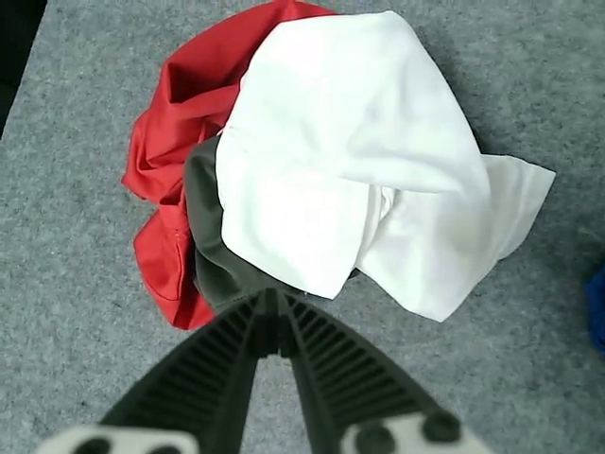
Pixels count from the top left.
Let me know the depth of the spot at pixel (201, 53).
[A] 0.258 meters [B] 0.125 meters

[A]

Report the depth value at the spot at pixel (334, 251).
[A] 0.156 meters [B] 0.227 meters

[B]

Which one is farther, camera-wise: the spot at pixel (498, 426) or the spot at pixel (141, 284)?
[A] the spot at pixel (141, 284) [B] the spot at pixel (498, 426)

[A]

For the log: distance between the spot at pixel (498, 426) and the spot at pixel (164, 187)?
[A] 0.137 meters [B] 0.269 meters

[B]

What's the length of the vector from the spot at pixel (344, 424) to the spot at pixel (141, 284)?
[A] 0.134 meters [B] 0.029 meters [C] 0.062 meters [D] 0.288 meters

[D]

Find which of the spot at pixel (344, 424) and the spot at pixel (547, 226) lies farther from the camera.
[A] the spot at pixel (344, 424) [B] the spot at pixel (547, 226)

[B]

How much distance separates the camera from the spot at pixel (164, 187)?
[A] 0.160 meters [B] 0.297 meters [C] 0.086 meters

[B]

